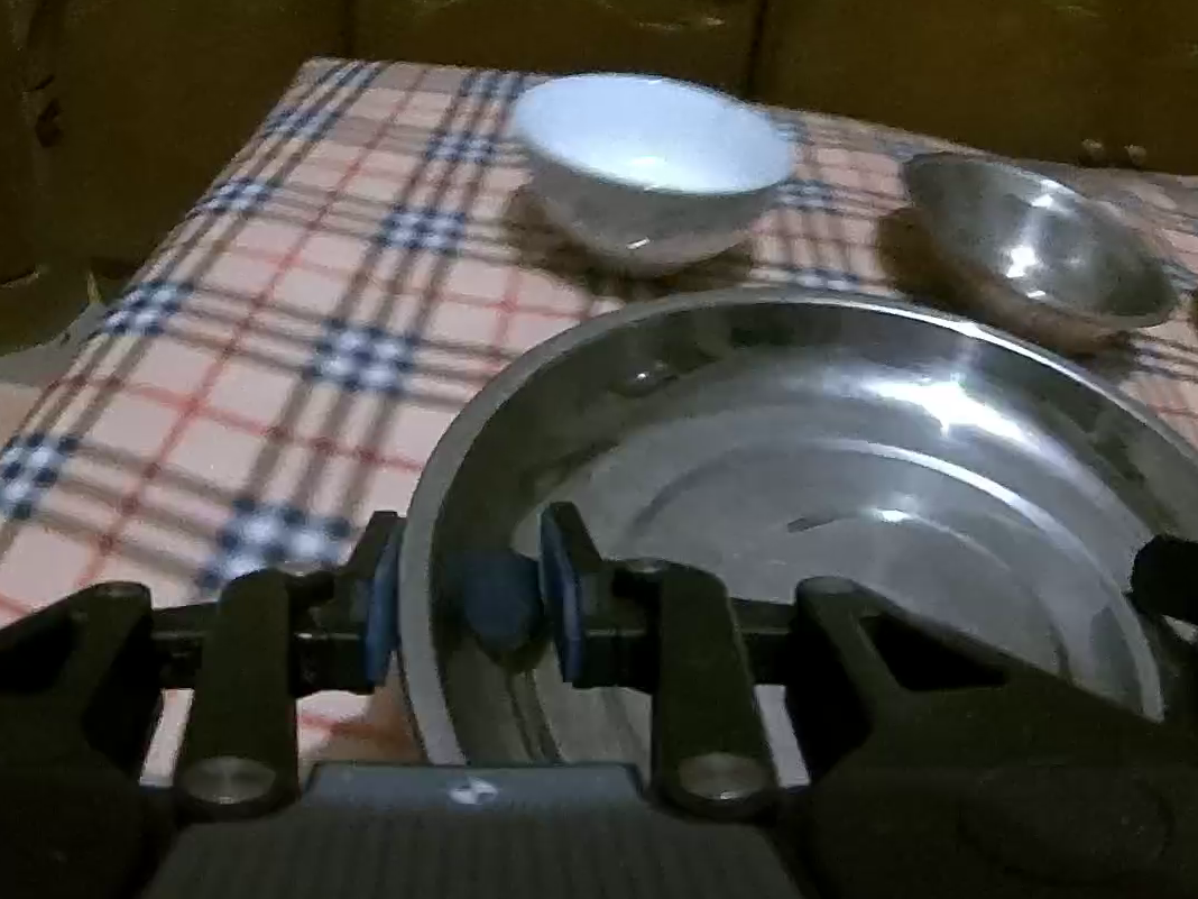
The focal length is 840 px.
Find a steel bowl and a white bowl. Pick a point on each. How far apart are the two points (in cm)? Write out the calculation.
Steel bowl: at (1028, 249), depth: about 41.2 cm
White bowl: at (703, 148), depth: about 40.7 cm
Difference across the image: about 21.2 cm
Depth difference = 41.2 - 40.7 = 0.5 cm
Straight-line distance = sqrt(difference across the image^2 + depth difference^2) = sqrt(21.2^2 + 0.5^2) = 21.2 cm
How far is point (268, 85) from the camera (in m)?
0.81
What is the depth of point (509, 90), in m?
0.57
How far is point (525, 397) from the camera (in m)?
0.19
